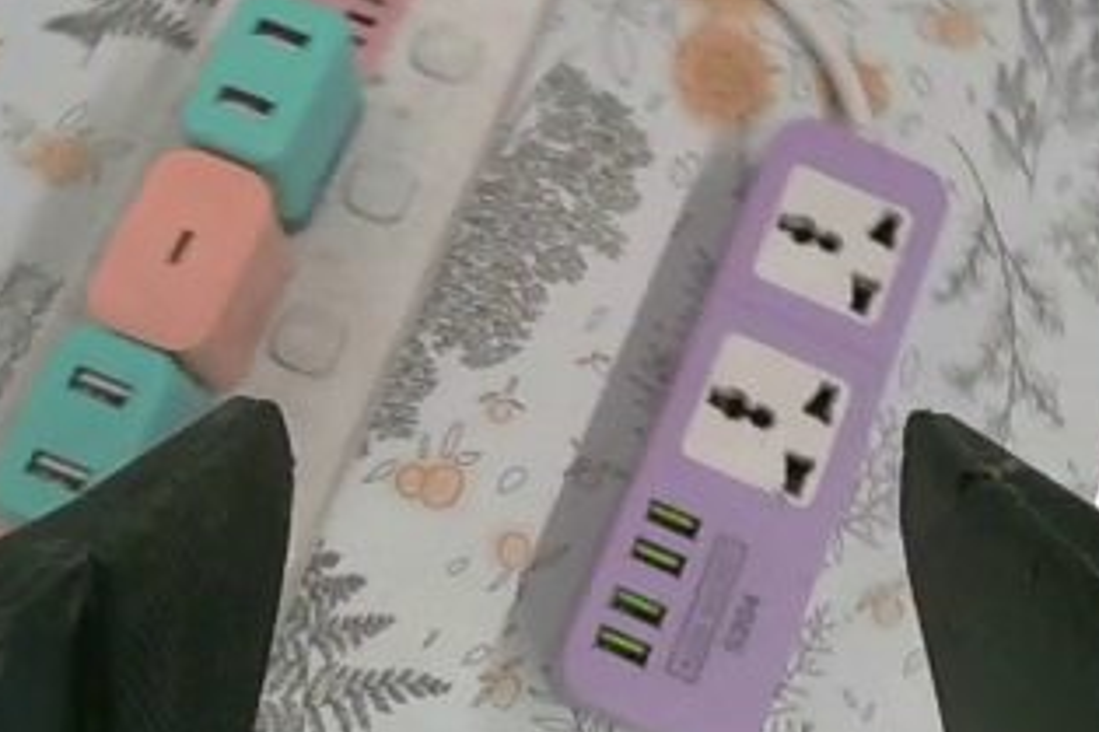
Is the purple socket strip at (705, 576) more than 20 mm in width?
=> Yes
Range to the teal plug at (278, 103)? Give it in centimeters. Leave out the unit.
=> 29.5
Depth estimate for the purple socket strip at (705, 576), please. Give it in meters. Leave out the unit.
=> 0.318
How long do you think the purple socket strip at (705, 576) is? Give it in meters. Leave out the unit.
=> 0.157
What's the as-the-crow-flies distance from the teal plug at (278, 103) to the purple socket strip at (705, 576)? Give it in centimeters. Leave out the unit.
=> 14.4
